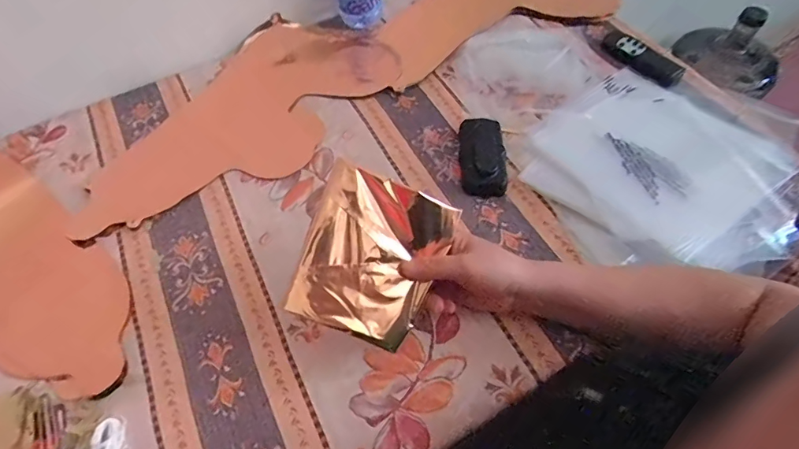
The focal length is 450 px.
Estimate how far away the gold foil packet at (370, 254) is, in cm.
38.6
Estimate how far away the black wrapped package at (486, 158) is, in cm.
52.6
